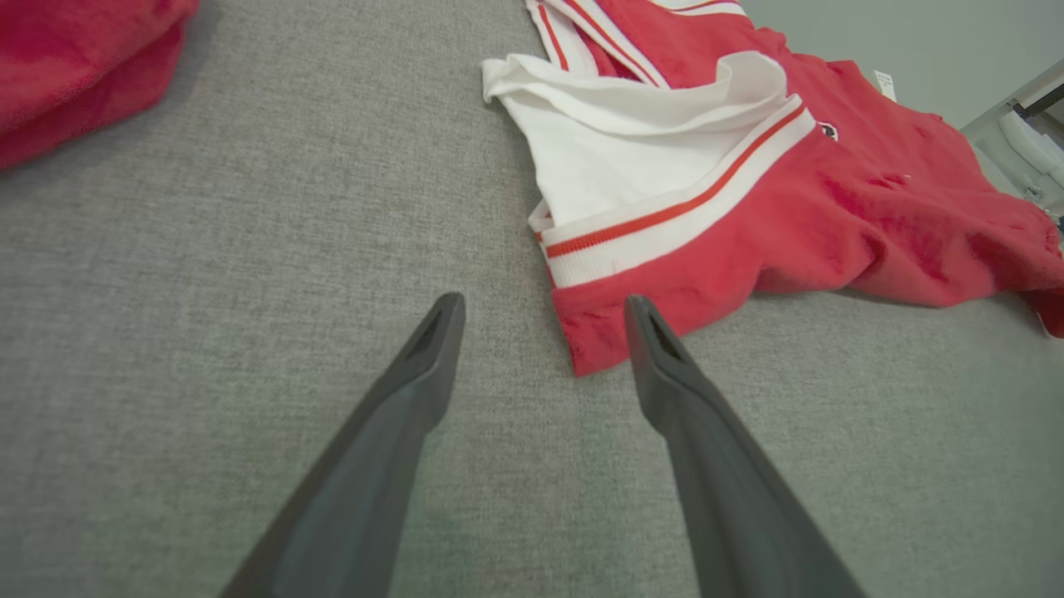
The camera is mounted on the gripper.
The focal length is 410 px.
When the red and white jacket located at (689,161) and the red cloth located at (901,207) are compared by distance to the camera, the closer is the red and white jacket.
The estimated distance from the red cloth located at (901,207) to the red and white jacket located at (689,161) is 12 cm.
